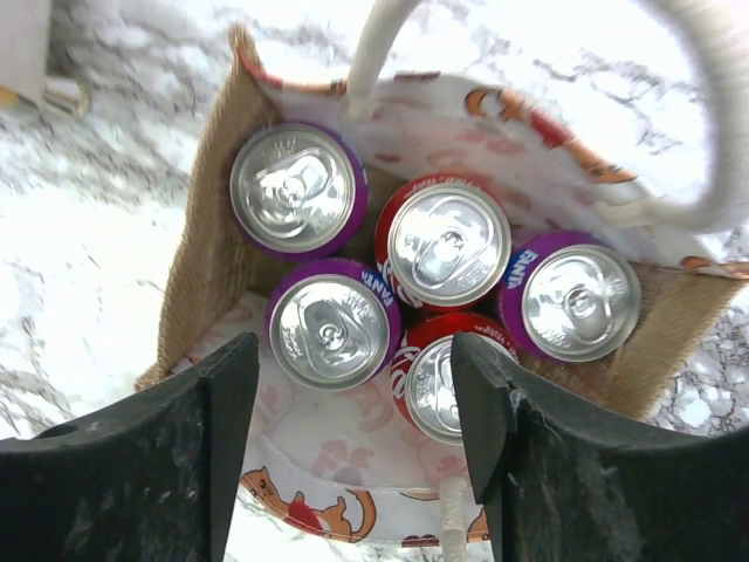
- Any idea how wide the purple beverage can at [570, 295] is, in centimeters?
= 6.3
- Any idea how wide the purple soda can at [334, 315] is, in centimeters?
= 5.9
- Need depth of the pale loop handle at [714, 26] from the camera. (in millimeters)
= 64
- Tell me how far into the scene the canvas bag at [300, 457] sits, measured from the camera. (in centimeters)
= 22.5
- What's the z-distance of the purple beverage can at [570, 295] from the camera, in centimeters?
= 21.0
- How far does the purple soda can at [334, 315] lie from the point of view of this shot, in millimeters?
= 205
